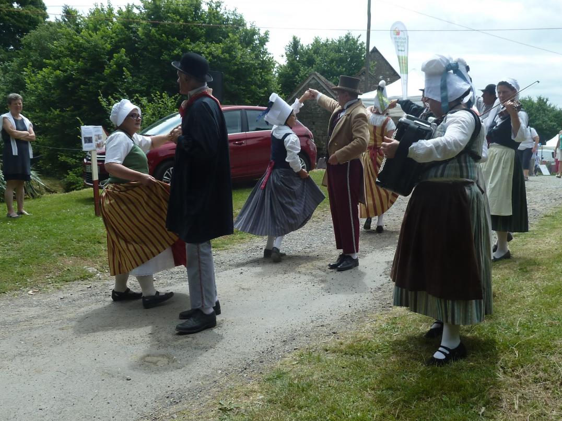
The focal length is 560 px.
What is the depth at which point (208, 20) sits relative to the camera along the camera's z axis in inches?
1040

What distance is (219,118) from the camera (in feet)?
14.7

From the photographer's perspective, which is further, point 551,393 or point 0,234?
point 0,234

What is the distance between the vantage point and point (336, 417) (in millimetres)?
2990

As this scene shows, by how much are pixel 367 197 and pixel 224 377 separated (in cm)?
482

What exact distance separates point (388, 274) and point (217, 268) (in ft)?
6.71

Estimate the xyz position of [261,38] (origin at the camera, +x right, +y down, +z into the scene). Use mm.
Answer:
(-1031, -9384, 30615)

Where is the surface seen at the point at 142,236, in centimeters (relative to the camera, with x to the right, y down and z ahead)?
(-121, 23, 495)

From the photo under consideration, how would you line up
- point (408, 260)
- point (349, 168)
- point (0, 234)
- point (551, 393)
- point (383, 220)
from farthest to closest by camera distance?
1. point (383, 220)
2. point (0, 234)
3. point (349, 168)
4. point (408, 260)
5. point (551, 393)

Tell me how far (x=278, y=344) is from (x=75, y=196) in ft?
26.2

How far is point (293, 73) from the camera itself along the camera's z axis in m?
46.0

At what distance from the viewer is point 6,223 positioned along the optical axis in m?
8.60

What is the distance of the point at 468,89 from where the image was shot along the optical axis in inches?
138

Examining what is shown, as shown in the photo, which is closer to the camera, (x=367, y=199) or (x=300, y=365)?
(x=300, y=365)

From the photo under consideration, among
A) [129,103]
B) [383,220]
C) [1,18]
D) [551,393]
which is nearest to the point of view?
[551,393]

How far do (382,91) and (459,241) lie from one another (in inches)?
86.2

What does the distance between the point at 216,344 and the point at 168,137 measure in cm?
201

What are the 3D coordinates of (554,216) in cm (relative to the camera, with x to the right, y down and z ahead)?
(431, 9, 872)

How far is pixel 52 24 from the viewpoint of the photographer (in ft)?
137

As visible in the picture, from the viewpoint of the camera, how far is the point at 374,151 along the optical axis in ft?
26.8

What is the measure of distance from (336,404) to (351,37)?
1960 inches

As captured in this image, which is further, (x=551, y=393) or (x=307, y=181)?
(x=307, y=181)

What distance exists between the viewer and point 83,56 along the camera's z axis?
2593cm
